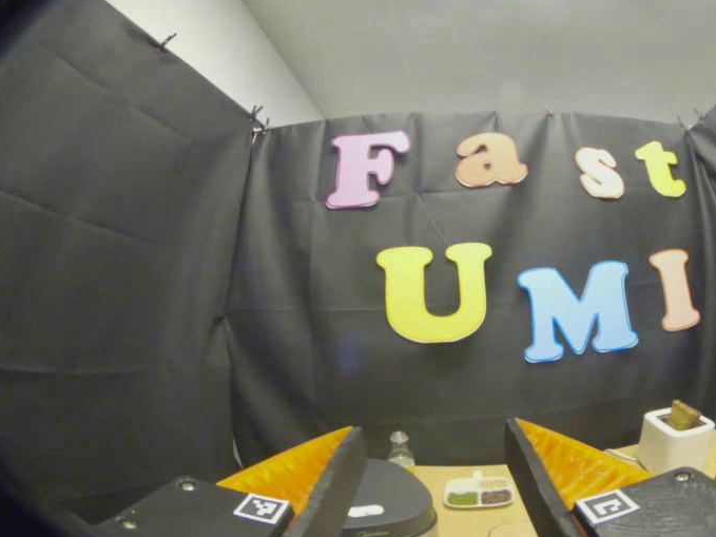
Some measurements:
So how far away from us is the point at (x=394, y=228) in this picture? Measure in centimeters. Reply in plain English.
Looks like 111.4 cm.
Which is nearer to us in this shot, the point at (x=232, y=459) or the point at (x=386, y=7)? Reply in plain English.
The closer one is the point at (x=232, y=459).
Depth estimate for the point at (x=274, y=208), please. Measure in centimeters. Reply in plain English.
I'd say 126.7 cm.
